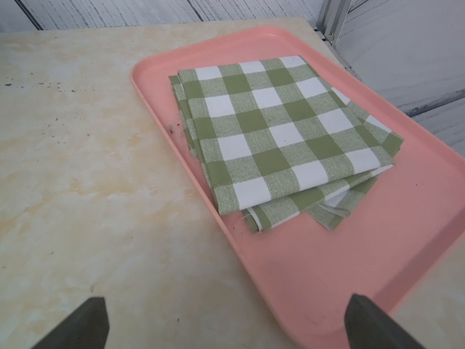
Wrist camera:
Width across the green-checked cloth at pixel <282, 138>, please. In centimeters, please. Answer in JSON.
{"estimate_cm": 14.6}
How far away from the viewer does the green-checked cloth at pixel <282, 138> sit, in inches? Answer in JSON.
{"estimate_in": 8.5}
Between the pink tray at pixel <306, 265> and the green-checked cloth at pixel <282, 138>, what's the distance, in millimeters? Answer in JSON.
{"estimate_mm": 96}
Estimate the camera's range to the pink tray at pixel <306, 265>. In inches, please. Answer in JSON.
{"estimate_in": 6.5}
